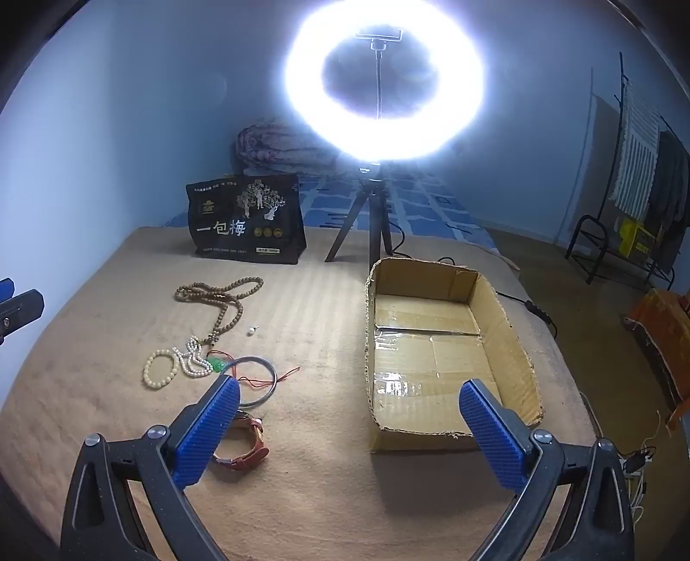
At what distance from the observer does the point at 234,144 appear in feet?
3.275

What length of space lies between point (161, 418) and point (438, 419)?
0.302 m

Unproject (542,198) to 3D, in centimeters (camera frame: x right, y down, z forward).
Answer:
(139.8, -72.7, 142.1)

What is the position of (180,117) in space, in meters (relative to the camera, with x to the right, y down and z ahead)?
(-0.562, -0.617, 0.601)

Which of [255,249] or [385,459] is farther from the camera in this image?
[255,249]

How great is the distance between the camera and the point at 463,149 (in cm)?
136.0

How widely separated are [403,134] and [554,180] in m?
1.817

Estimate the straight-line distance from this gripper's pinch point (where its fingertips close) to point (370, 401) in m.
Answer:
0.083

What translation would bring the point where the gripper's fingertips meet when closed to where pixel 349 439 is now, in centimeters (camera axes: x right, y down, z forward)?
(0.1, 9.8, 10.3)

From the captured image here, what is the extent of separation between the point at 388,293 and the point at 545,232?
1.924 meters

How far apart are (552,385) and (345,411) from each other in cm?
29.2

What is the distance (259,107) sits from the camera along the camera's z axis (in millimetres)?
1102

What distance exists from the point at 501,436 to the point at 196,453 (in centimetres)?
9.7

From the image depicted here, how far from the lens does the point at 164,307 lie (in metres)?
0.361

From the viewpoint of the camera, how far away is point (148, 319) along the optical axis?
1.100 ft

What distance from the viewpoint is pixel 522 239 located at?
5.169ft

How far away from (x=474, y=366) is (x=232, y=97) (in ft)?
4.337

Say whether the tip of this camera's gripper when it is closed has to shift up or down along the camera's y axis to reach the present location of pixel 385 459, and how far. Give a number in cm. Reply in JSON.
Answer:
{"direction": "down", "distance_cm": 11.4}

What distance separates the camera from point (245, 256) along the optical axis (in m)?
0.475

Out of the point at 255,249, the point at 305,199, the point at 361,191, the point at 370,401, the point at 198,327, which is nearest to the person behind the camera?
the point at 370,401

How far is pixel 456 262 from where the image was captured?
0.515m

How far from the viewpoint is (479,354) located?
12.50 inches

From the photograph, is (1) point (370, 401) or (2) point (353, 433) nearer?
(1) point (370, 401)

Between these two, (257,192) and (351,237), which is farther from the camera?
(351,237)

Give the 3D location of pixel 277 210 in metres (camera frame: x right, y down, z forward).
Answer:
(-0.122, -0.157, 0.438)

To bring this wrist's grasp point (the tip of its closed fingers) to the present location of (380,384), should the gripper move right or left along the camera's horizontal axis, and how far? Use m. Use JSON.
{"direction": "right", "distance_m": 0.035}

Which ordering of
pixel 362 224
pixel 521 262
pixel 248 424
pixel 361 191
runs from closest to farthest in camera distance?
pixel 248 424 < pixel 361 191 < pixel 362 224 < pixel 521 262
